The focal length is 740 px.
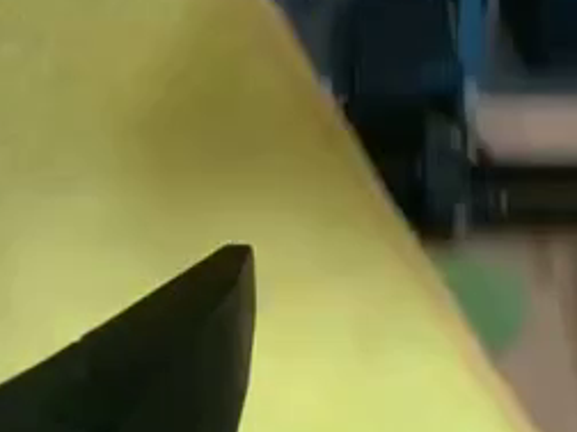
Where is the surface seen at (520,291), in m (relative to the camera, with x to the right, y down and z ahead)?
(0.167, 0.054, 0.527)

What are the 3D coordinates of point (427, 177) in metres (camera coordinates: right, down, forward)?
(0.104, -0.030, 0.552)

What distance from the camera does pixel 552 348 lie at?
1.586 feet

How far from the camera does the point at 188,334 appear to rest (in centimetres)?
8.3

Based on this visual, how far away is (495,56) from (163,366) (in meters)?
2.789

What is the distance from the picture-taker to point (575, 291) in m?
0.523

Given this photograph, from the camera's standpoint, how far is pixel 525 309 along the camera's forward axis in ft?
1.682

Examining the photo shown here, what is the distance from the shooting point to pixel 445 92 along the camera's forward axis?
19.60 inches

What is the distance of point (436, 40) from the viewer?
1.607 feet

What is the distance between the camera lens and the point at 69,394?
6.8 cm

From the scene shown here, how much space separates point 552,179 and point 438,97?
0.169m

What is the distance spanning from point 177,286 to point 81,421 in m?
0.031

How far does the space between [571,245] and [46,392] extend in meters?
0.547

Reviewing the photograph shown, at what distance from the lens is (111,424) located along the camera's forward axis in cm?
6.7

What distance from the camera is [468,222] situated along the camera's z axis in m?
0.576

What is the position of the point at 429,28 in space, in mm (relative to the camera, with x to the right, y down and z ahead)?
(95, -126, 489)
